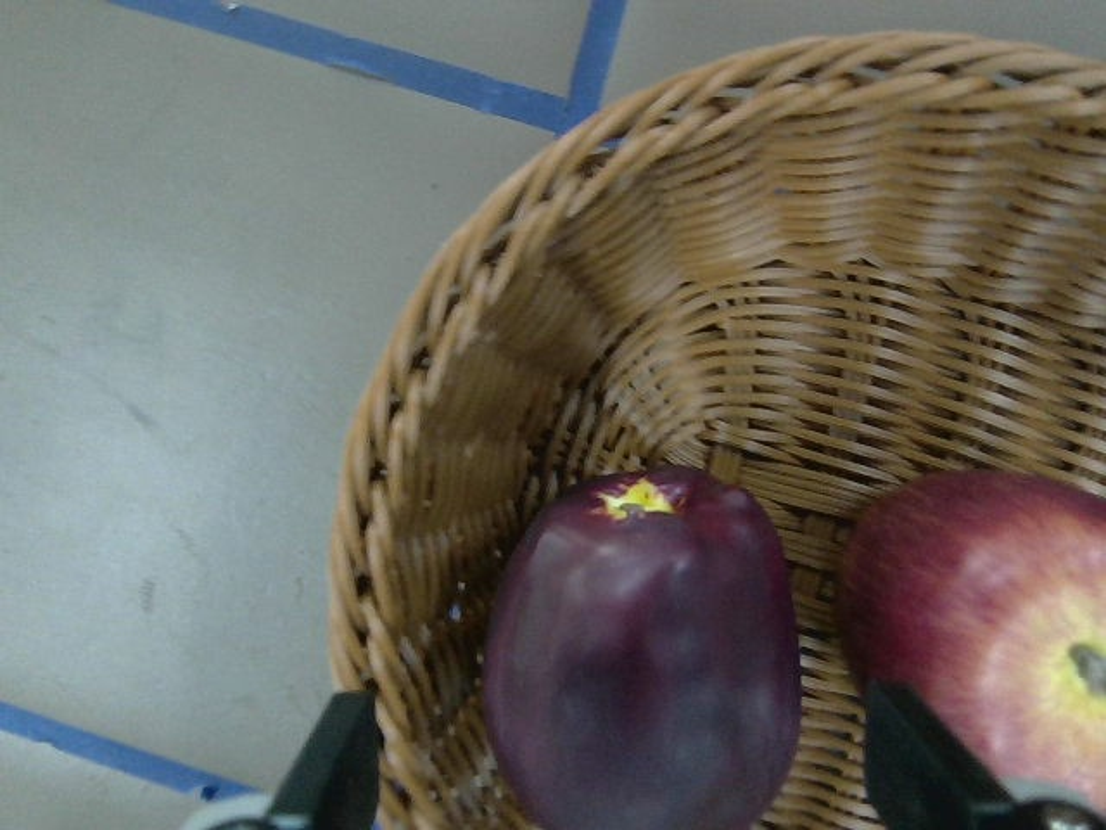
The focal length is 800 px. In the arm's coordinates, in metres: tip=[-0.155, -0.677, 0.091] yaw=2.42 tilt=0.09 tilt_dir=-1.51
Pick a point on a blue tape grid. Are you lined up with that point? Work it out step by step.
Blue tape grid: at (493, 95)
Spot straight below the gripper: (615, 685)
Error right in the image ≈ -0.032 m
Error up in the image ≈ 0.147 m
Image right, in the arm's axes = (cos(yaw), sin(yaw)) = (cos(2.42), sin(2.42)) = (-0.751, 0.661)
Image up, in the arm's axes = (-sin(yaw), cos(yaw)) = (-0.661, -0.751)
Move = error right · image right + error up · image up = -0.032 · (-0.751, 0.661) + 0.147 · (-0.661, -0.751) = (-0.073, -0.132) m
Target = tip + move = (-0.155, -0.677) + (-0.073, -0.132) = (-0.228, -0.809) m
Distance to move = √((-0.073)² + (-0.132)²) = 0.151 m
Lined up (within 0.02 m)? 0.151 ≥ 0.02, so no
